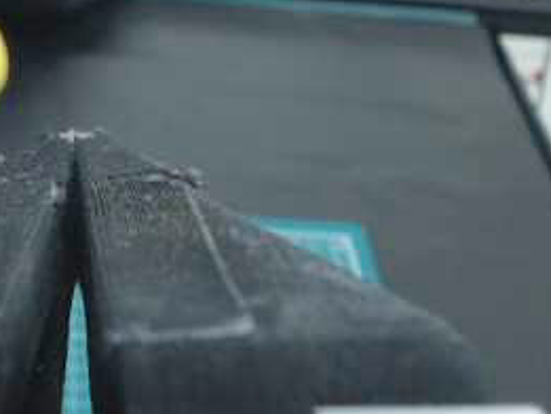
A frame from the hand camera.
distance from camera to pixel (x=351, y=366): 7.4 centimeters
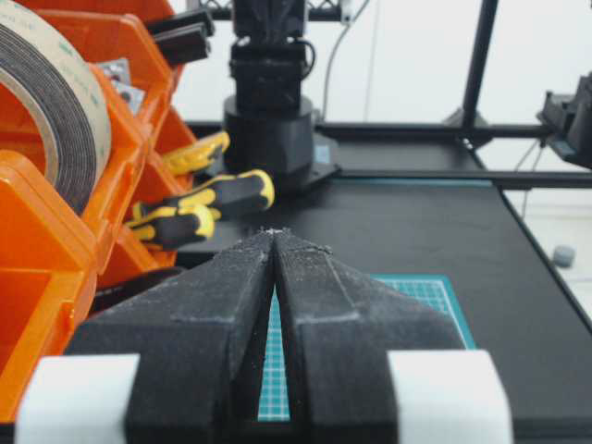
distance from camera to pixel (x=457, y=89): 198.0 centimeters
